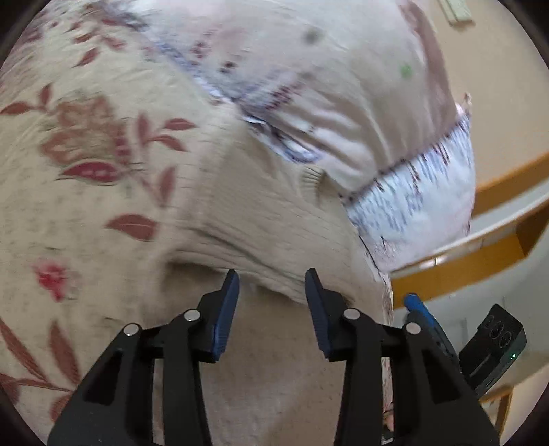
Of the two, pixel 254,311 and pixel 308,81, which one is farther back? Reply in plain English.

From the camera's viewpoint, the farther of pixel 254,311 and pixel 308,81 is pixel 308,81.

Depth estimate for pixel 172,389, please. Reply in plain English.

Pixel 172,389 is at a depth of 4.2 centimeters.

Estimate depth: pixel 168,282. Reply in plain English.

As far as I can tell, pixel 168,282 is 11.3 centimeters from the camera.

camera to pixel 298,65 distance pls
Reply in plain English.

From where the picture was taken, pixel 298,65 is about 16.7 centimeters away.

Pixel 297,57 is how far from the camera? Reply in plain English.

In camera coordinates, pixel 297,57 has a depth of 15.9 centimeters.

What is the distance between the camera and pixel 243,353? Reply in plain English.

From the lens, pixel 243,353 is about 12.7 centimeters away.

